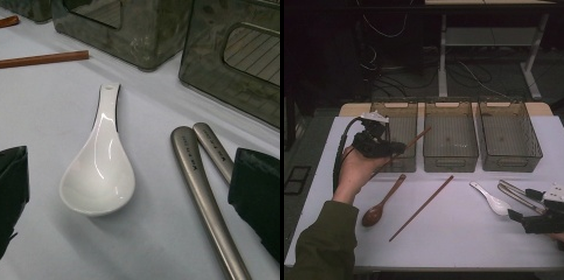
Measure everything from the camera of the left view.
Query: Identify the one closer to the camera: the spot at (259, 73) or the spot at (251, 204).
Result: The spot at (251, 204) is the nearer one.
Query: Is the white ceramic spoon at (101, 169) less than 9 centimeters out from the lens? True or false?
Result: false
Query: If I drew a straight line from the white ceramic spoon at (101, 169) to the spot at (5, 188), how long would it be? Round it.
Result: Somewhere around 9 centimeters.
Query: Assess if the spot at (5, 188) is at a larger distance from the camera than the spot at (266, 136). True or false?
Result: false
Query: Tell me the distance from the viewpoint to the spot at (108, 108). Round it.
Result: Roughly 19 centimeters.
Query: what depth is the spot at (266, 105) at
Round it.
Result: Around 19 centimeters.
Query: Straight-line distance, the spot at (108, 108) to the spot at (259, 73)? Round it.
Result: Just about 14 centimeters.
